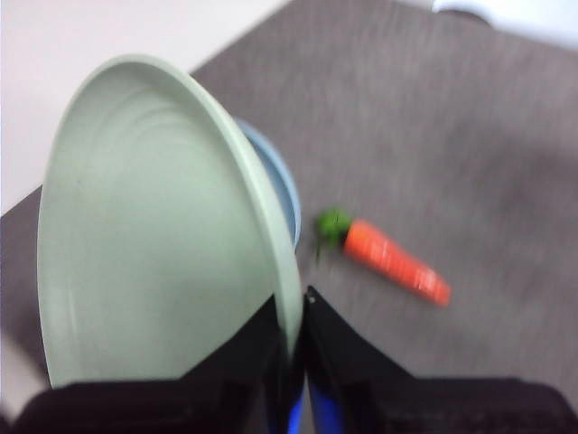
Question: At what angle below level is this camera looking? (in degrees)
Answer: about 55°

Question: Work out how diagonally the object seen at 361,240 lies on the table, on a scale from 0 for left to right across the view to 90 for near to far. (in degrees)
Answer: about 35°

